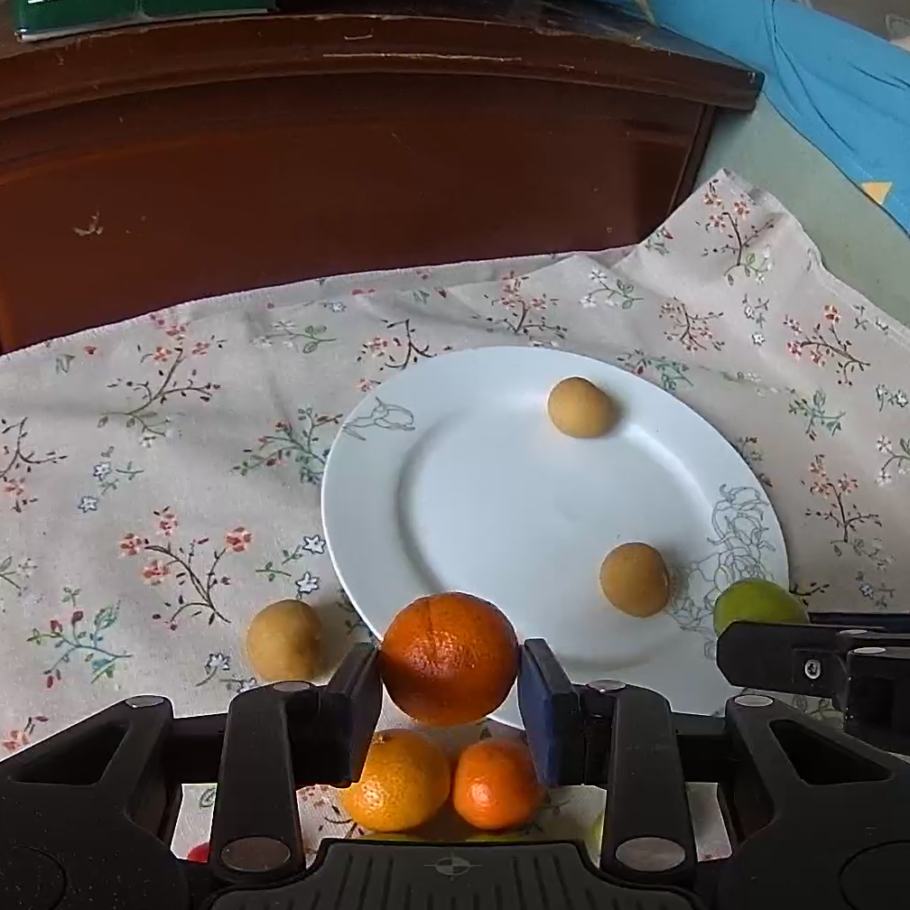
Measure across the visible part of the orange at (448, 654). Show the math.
True size ≈ 2.9 cm
Endpoints: (448, 593), (448, 725)
Size in the image = 725 - 593 = 132 px
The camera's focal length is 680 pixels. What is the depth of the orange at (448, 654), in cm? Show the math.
Distance = focal length × true size / size in the image = 680 × 2.9 / 132 = 14.9 cm
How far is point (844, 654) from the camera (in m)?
0.13
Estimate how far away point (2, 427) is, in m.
0.27
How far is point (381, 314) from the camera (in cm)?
34.8
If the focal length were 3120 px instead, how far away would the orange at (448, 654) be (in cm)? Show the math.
Distance = focal length × true size / size in the image = 3120 × 2.9 / 132 = 68.5 cm
